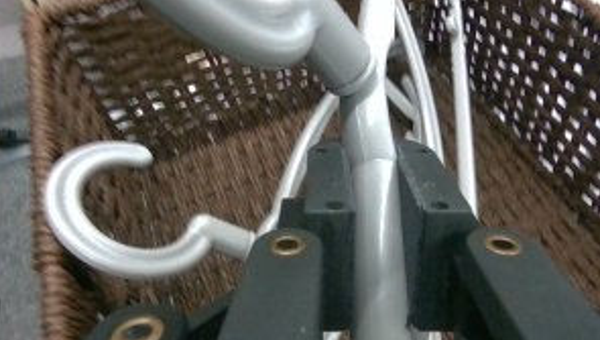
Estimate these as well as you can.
Input: Depth to point (70, 117), please. Tell me briefly.
Output: I'd estimate 220 mm.
Input: Depth to the basket at (594, 104), please. Tell me briefly.
Output: I'd estimate 217 mm.
Input: Depth to point (232, 155), please. Tell me briefly.
Output: I'd estimate 311 mm.
Input: Depth to point (125, 296), please. Tell me briefly.
Output: I'd estimate 192 mm.
Input: Depth to point (7, 127), please. Tell me briefly.
Output: I'd estimate 1341 mm.
Input: Depth to point (511, 106), please. Tell me briefly.
Output: I'd estimate 282 mm.
